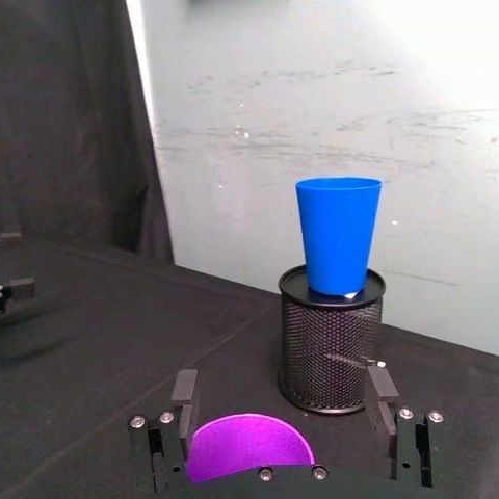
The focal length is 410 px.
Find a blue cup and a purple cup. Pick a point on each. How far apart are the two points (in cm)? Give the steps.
Blue cup: at (337, 207), depth ≈ 28.2 cm
Purple cup: at (239, 442), depth ≈ 21.0 cm
Gap in the image plane ≈ 14.4 cm
Depth gap = 28.2 − 21.0 = 7.2 cm
Distance = √(gap in the image plane² + depth gap²) = √(14.4² + 7.2²) = 16.1 cm
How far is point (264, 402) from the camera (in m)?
0.342
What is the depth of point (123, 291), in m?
0.571
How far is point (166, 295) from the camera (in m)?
0.554
